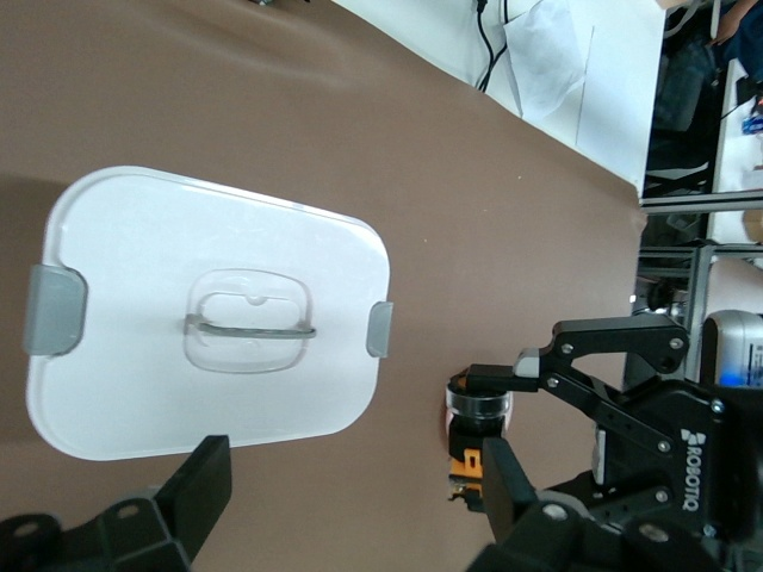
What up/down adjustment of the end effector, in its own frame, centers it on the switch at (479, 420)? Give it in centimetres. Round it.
down by 3 centimetres
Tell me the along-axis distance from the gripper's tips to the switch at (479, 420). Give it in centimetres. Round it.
13 centimetres
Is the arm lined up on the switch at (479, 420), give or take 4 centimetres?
no
